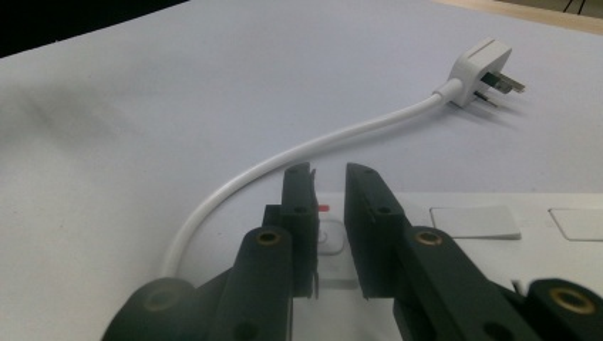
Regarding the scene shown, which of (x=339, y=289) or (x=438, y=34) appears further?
(x=438, y=34)

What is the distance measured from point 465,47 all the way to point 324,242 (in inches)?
9.46

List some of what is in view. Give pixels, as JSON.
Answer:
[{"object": "power strip", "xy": [457, 235]}]

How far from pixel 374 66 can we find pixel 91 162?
218 millimetres

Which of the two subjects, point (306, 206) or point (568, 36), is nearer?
point (306, 206)

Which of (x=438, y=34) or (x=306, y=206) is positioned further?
(x=438, y=34)

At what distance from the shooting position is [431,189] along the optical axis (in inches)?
6.31

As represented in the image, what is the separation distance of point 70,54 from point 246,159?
0.264m

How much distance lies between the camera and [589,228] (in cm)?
11.1

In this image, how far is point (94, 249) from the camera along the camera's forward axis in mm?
151

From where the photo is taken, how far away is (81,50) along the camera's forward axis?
0.319 meters

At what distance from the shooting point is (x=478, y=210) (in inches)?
4.71

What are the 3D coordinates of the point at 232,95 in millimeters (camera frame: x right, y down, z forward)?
(-53, -57, 238)

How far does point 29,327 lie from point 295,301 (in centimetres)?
11.5

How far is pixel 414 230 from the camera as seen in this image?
71mm

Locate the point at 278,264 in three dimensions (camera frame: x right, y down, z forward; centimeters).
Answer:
(-0.5, 1.9, 6.3)

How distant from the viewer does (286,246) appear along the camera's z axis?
69 mm

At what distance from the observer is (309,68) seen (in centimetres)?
25.9
